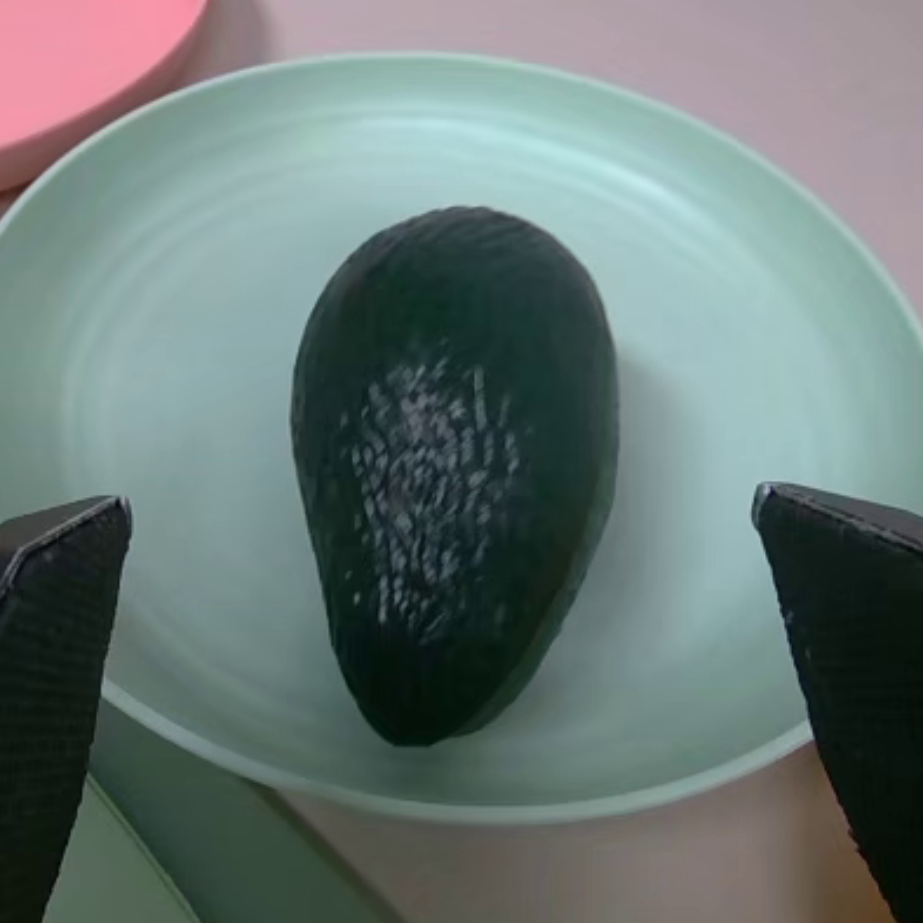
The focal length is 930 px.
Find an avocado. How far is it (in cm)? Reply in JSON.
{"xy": [454, 461], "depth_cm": 14.0}
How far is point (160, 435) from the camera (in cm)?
19.0
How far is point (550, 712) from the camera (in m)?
0.155
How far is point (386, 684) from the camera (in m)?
0.138
